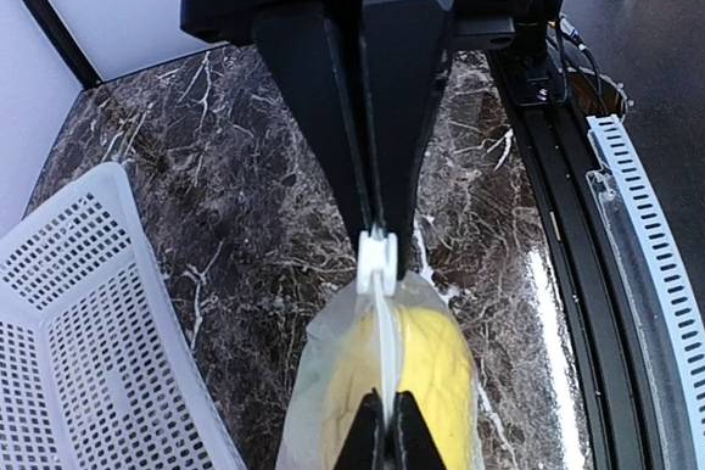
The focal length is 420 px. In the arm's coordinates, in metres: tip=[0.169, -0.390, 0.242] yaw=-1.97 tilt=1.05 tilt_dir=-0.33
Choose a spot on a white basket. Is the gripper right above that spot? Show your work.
White basket: at (104, 395)
Where the gripper would land: (428, 434)
Offset right in the image ≈ -0.310 m
Offset up in the image ≈ 0.010 m
Image right, in the arm's axes = (cos(yaw), sin(yaw)) = (cos(-1.97), sin(-1.97)) = (-0.389, -0.921)
Image up, in the arm's axes = (-sin(yaw), cos(yaw)) = (0.921, -0.389)
Move = offset right · image right + offset up · image up = -0.310 · (-0.389, -0.921) + 0.010 · (0.921, -0.389) = (0.130, 0.282) m
Target = tip + move = (0.169, -0.390) + (0.130, 0.282) = (0.299, -0.108) m
Distance to move = √(0.130² + 0.282²) = 0.311 m
Lined up (within 0.02 m)? 0.311 ≥ 0.02, so no
